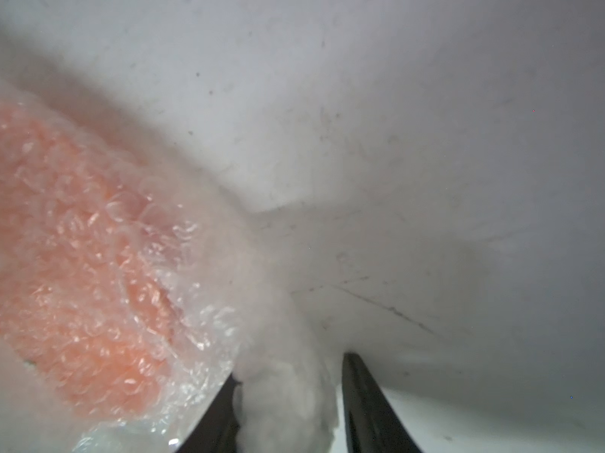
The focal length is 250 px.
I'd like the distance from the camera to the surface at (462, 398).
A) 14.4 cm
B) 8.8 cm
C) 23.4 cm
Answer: B
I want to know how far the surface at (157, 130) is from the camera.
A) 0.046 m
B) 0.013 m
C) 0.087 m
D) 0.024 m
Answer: C
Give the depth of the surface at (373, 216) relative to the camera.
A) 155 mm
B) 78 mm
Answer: B
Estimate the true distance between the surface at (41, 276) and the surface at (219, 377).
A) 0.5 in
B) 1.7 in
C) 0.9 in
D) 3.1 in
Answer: D
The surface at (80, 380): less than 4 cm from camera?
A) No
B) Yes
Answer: A
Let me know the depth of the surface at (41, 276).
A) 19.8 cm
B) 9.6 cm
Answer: B
